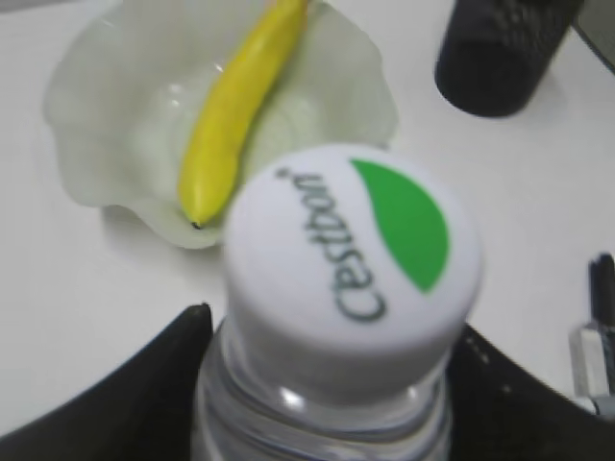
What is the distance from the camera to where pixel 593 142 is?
0.355 metres

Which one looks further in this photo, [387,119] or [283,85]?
[283,85]

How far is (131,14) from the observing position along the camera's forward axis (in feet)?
1.065

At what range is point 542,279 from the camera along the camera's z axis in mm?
298

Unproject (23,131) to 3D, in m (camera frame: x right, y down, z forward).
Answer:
(-0.204, -0.058, 0.341)

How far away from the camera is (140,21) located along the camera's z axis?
12.96 inches

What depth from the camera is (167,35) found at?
342mm

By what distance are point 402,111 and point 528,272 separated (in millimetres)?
147

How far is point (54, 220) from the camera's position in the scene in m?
0.307

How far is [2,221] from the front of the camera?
0.305 meters

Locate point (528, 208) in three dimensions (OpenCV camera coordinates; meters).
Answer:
(0.150, -0.002, 0.324)

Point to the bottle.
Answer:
[351, 279]

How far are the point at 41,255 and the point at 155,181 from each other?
8.2 centimetres

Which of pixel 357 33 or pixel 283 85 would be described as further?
pixel 283 85

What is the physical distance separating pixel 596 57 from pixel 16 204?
1.508 ft

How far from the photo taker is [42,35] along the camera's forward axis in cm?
39.0

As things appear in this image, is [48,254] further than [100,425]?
Yes

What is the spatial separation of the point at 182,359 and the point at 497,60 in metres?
0.307
